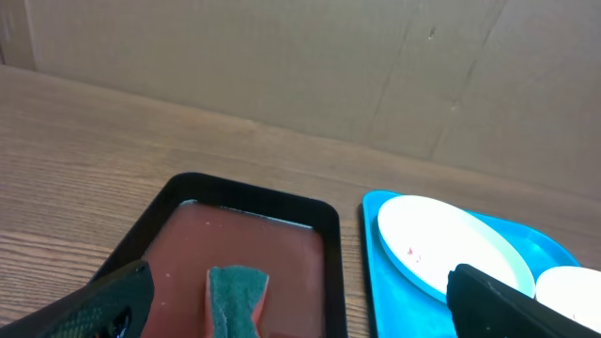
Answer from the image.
Measured in 3D, the distance from the point at (33, 213) to the point at (471, 278) is 37 centimetres.
Between the point at (331, 65) and the point at (79, 318), the greater distance from the camera belongs to the point at (331, 65).
In terms of distance to the camera, between the point at (442, 95) and the point at (33, 213) the larger belongs to the point at (442, 95).
Looking through the camera, the point at (60, 60) is about 57 centimetres away.
